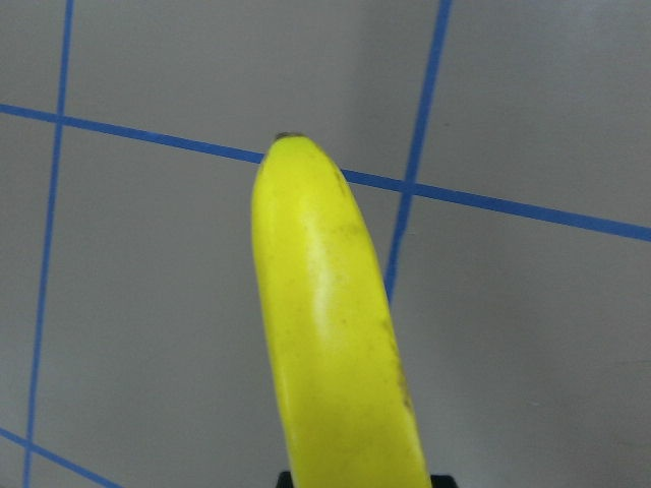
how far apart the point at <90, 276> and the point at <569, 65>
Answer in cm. About 50.9 cm.
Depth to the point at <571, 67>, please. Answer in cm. It's about 35.7 cm away.
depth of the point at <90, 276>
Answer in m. Around 0.524 m.
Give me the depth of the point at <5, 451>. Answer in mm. 592 mm, roughly.
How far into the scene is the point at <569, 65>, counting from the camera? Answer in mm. Roughly 357 mm from the viewpoint.
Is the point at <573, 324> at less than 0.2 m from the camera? No
